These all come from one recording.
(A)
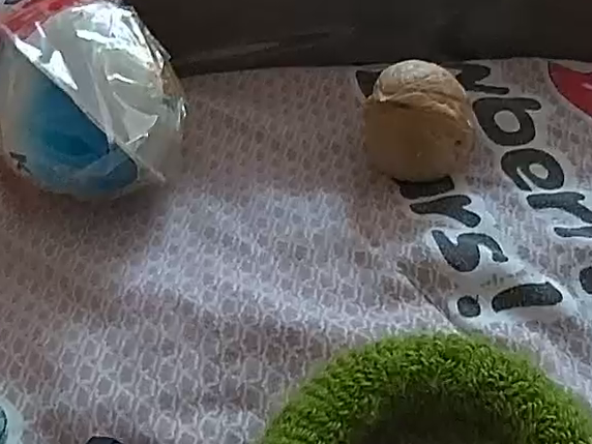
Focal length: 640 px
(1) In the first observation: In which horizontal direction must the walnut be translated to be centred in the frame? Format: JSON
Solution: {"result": "left"}
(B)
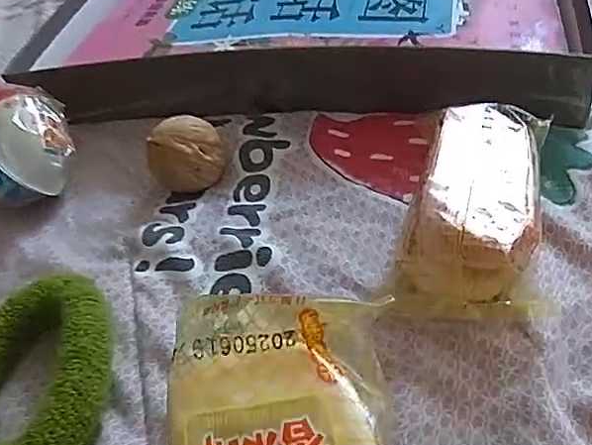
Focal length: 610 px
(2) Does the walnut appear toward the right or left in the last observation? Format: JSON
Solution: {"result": "left"}
